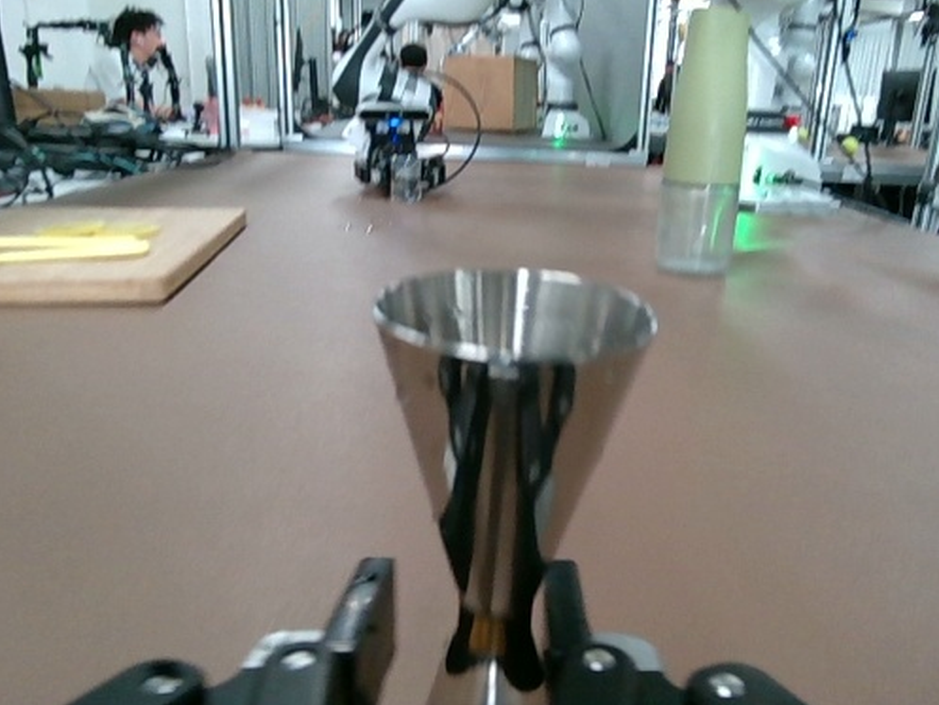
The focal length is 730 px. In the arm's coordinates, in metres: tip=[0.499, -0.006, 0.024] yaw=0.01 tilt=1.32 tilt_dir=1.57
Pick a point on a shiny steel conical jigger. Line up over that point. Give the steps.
Shiny steel conical jigger: pixel (512, 363)
Going straight down, the gripper lands at: (467, 600)
Error right in the picture ≈ 0.009 m
Error up in the picture ≈ -0.040 m (measured parallel to the ground, though from here the point appears above the landing spot)
Picture right, in the arm's axes = (cos(yaw), sin(yaw)) = (cos(0.01), sin(0.01)) = (1.000, 0.010)
Picture up, in the arm's axes = (-sin(yaw), cos(yaw)) = (-0.010, 1.000)
Move = error right · picture right + error up · picture up = 0.009 · (1.000, 0.010) + (-0.040) · (-0.010, 1.000) = (0.009, -0.040) m
New position = tip + move = (0.499, -0.006) + (0.009, -0.040) = (0.508, -0.046) m
Distance to move = √(0.009² + (-0.040)²) = 0.041 m
Already lined up (within 0.02 m)? 0.041 ≥ 0.02, so no
